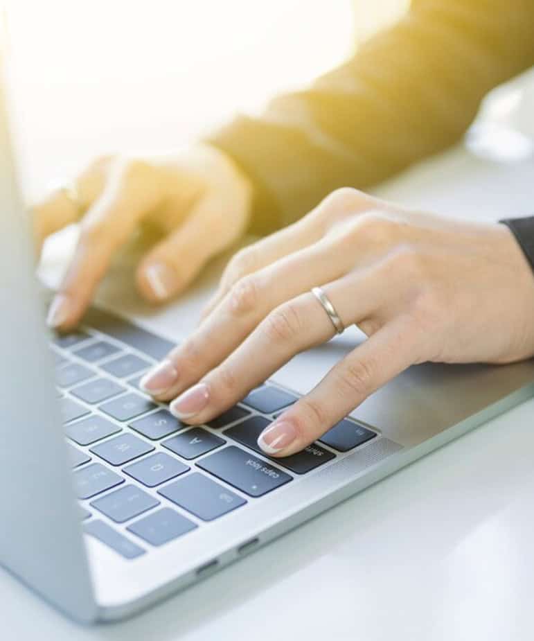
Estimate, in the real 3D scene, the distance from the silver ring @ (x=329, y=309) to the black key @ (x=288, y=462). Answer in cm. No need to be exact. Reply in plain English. Looks like 7 centimetres.
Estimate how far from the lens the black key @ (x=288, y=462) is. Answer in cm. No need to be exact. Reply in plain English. Depth: 46 centimetres.
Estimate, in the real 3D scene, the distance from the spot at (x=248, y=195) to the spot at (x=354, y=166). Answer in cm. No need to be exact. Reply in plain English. Looks like 6 centimetres.
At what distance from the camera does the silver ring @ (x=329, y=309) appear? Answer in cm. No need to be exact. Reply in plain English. Looks like 50 centimetres.
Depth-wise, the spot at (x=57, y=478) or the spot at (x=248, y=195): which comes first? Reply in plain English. The spot at (x=57, y=478) is the nearer one.
